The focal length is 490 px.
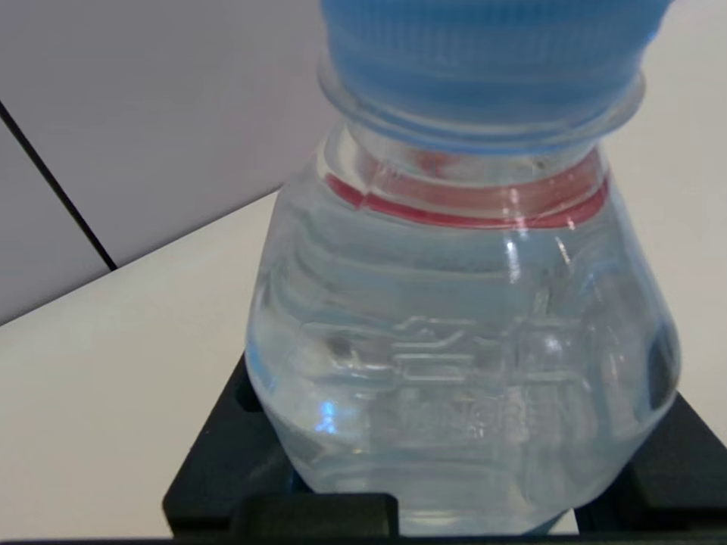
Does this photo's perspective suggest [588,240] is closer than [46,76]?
No

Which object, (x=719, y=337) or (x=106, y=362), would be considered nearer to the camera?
(x=719, y=337)

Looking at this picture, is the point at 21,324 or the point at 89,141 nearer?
the point at 89,141

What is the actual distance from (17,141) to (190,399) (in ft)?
0.466

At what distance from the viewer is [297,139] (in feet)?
1.047

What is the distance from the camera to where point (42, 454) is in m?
0.225

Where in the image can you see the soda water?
[462, 355]

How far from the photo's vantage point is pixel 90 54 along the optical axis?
22.8 centimetres

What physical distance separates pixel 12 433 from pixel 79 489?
0.167 ft

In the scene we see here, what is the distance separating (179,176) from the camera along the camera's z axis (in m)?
0.289

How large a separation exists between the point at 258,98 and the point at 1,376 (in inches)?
7.87

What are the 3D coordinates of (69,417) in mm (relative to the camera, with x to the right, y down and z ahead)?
(-139, 69, 237)

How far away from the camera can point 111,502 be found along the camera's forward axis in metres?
0.206

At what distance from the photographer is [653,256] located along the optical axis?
0.262 m

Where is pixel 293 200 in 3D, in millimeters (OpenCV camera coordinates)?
(-44, -46, 318)

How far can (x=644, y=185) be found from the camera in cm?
30.8

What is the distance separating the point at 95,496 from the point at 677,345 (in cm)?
26.7

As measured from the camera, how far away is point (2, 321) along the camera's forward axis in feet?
0.920
